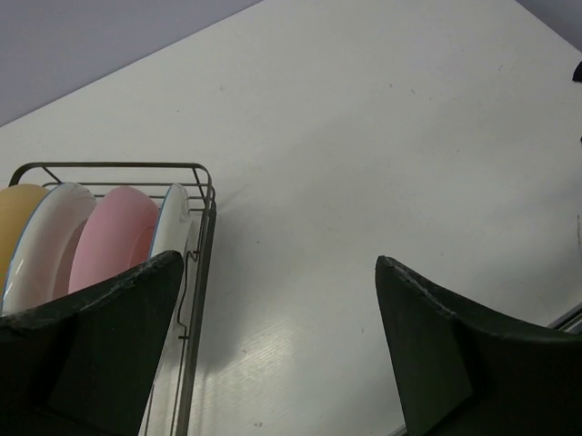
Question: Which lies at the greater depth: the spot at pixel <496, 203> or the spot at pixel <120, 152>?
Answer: It would be the spot at pixel <120, 152>.

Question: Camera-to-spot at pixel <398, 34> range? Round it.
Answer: Maybe 0.61 meters.

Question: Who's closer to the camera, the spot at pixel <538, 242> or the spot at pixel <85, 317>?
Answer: The spot at pixel <85, 317> is closer.

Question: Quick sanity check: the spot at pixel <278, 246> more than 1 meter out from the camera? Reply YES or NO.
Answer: NO.

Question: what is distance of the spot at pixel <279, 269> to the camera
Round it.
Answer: 0.47 meters from the camera.

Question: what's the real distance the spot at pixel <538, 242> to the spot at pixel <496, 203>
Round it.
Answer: My estimate is 0.07 meters.

